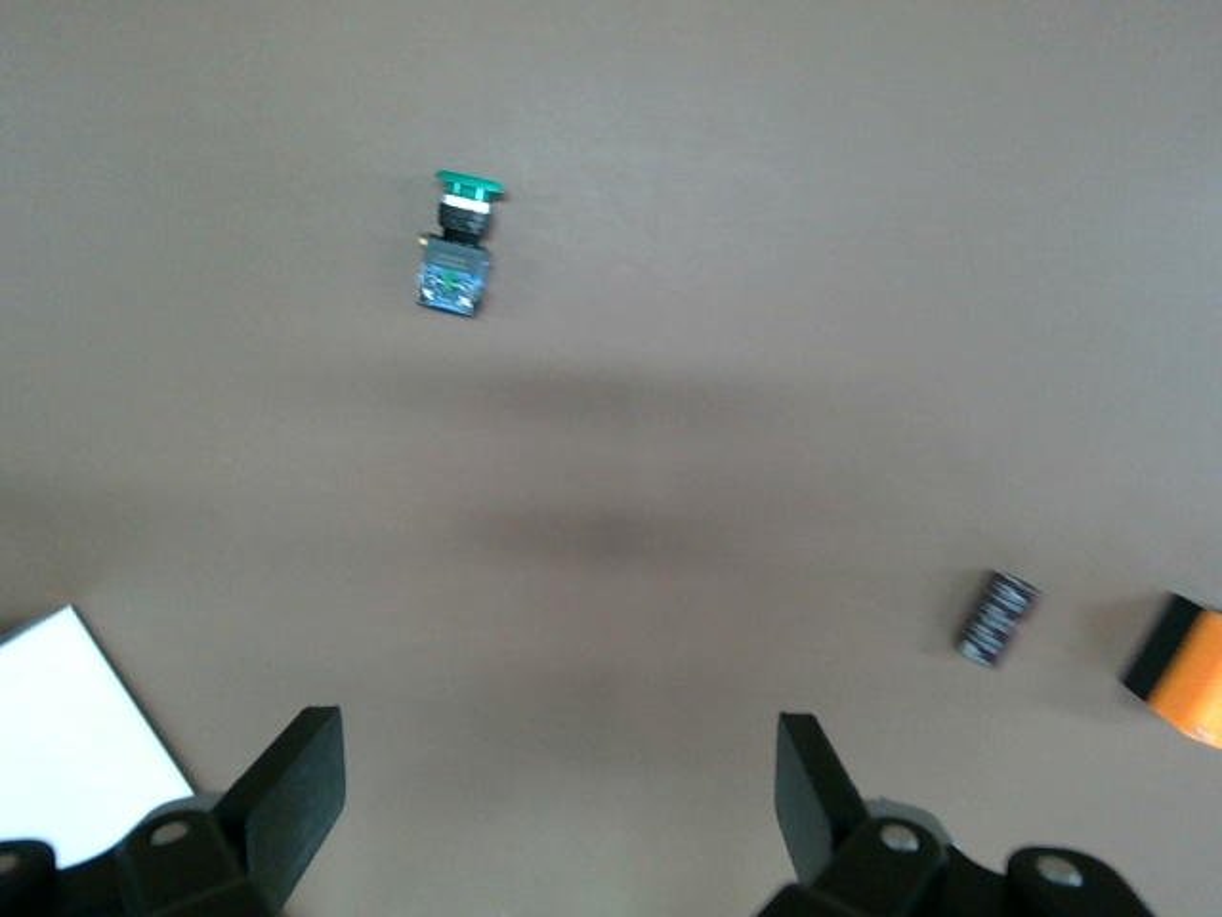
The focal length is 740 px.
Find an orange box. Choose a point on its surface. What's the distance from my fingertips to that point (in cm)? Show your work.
Where the fingertips would meet: at (567, 730), depth ≈ 16.4 cm
Orange box: at (1184, 669), depth ≈ 49.1 cm
Forward = object depth - fingertip depth = 49.1 - 16.4 = 32.7 cm
Right of the fingertips ≈ 39.2 cm
Down from the fingertips ≈ 8.0 cm
Total distance = √(forward² + right² + down²) = √(32.7² + 39.2² + 8.0²) = 51.7 cm
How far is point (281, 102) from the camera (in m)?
0.43
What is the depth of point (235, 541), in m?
0.50
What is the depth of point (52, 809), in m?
0.45
